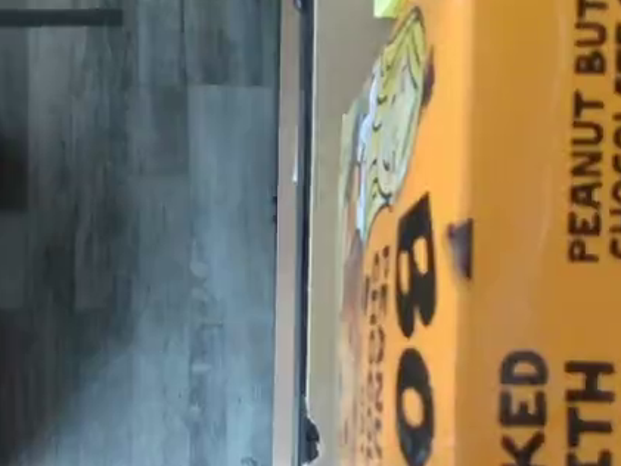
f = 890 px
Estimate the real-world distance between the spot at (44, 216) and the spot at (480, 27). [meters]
0.914 m
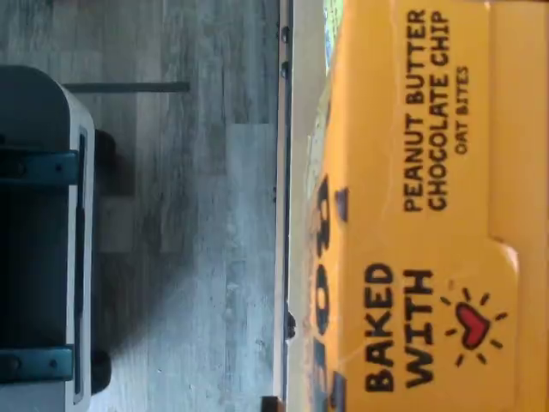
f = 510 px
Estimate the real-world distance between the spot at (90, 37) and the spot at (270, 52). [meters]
0.351 m
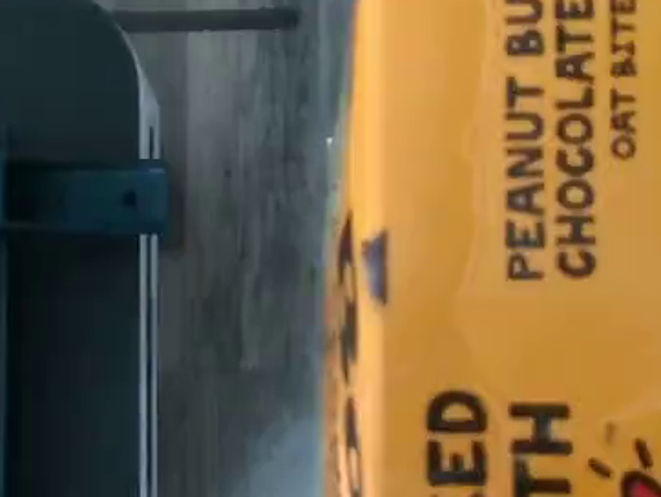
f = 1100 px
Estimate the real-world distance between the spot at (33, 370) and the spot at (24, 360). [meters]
0.008 m
